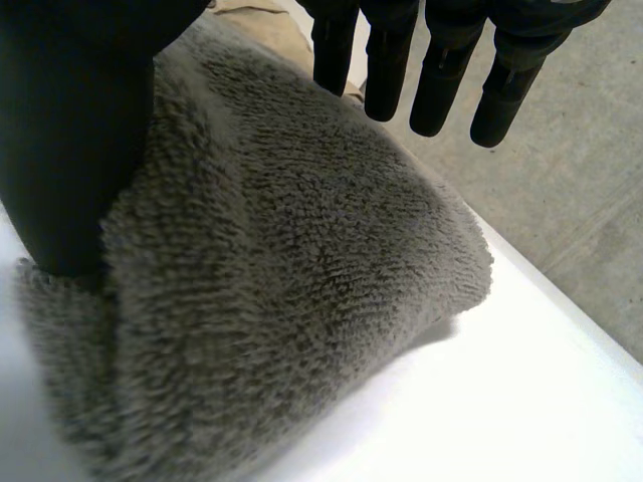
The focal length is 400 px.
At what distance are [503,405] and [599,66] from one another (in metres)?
0.657

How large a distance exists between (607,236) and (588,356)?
30.0cm

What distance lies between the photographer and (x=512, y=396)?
0.211 metres

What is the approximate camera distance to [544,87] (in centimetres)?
67.3

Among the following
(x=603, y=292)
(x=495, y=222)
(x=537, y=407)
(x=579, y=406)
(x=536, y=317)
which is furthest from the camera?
(x=495, y=222)

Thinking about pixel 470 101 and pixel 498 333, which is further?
pixel 470 101

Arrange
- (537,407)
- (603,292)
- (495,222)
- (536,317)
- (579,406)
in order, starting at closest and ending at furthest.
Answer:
1. (537,407)
2. (579,406)
3. (536,317)
4. (603,292)
5. (495,222)

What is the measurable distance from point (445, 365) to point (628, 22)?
2.301ft

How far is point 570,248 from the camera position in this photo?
24.49 inches

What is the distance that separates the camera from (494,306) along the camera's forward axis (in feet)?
1.027

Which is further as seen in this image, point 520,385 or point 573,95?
point 573,95

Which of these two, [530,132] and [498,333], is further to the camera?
[530,132]

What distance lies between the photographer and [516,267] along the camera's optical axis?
0.519m

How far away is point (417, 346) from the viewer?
0.193 meters

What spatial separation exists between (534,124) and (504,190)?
0.122 metres

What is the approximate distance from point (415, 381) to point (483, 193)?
63.0 centimetres

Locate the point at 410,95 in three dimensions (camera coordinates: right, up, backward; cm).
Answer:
(19.8, 30.5, -84.7)

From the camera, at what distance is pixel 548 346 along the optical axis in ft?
1.044

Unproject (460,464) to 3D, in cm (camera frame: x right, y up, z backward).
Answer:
(5.2, -8.3, -14.4)

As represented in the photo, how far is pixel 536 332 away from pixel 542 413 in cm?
12.8

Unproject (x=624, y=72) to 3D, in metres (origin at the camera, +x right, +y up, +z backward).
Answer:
(0.467, 0.252, -0.598)

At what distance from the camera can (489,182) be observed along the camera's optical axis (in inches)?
28.28

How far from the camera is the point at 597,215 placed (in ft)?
1.979
